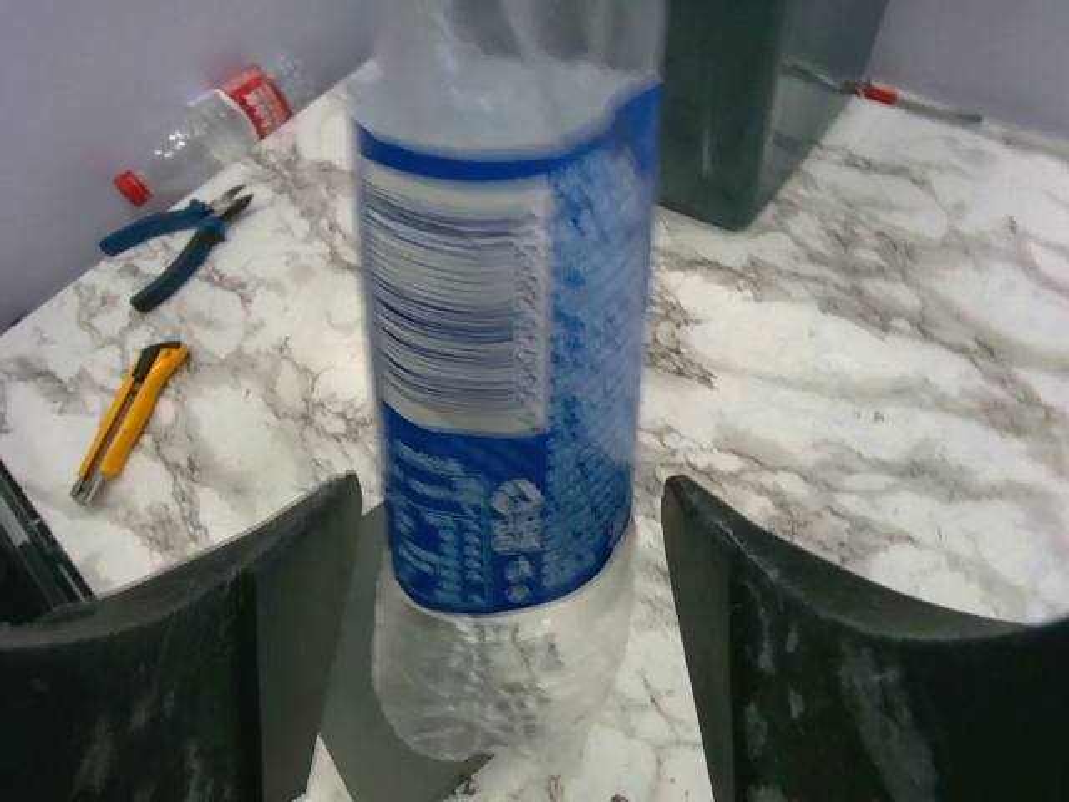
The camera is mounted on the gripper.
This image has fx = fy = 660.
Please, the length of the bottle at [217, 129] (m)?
0.222 meters
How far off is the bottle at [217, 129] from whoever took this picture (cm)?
65.4 centimeters
